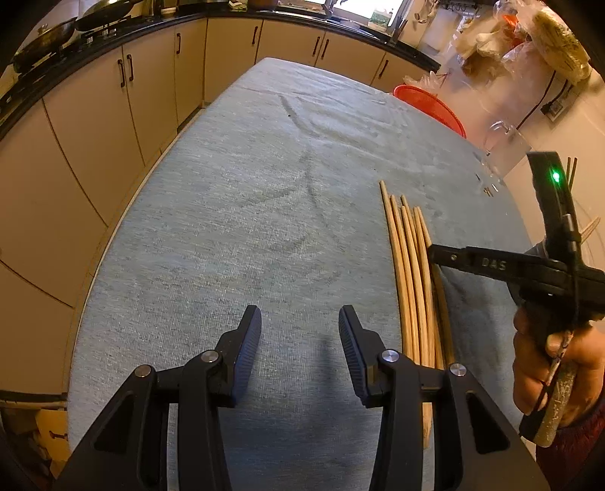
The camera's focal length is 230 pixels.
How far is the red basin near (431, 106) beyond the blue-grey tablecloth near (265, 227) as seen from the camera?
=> 0.565 m
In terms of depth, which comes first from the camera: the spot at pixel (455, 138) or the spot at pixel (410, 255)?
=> The spot at pixel (410, 255)
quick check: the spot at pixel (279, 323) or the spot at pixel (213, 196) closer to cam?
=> The spot at pixel (279, 323)
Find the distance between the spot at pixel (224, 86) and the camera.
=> 1.235 m
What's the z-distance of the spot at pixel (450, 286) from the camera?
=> 0.206 m
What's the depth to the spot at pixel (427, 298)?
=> 0.185 m
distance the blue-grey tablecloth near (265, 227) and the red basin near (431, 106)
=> 1.029 m
